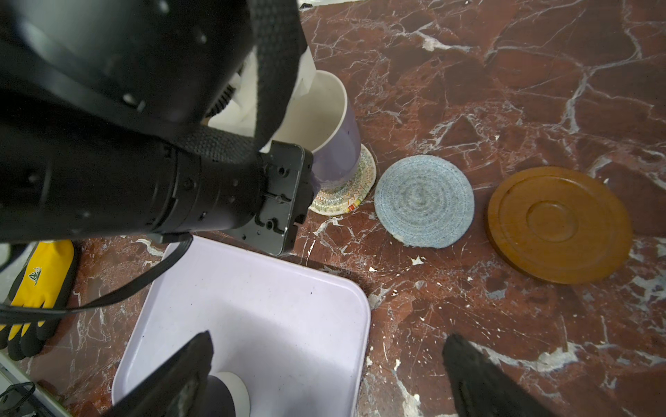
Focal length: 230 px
The grey-blue coaster at (424,196) within 0.1m of the fingers' ends? Yes or no? Answer: no
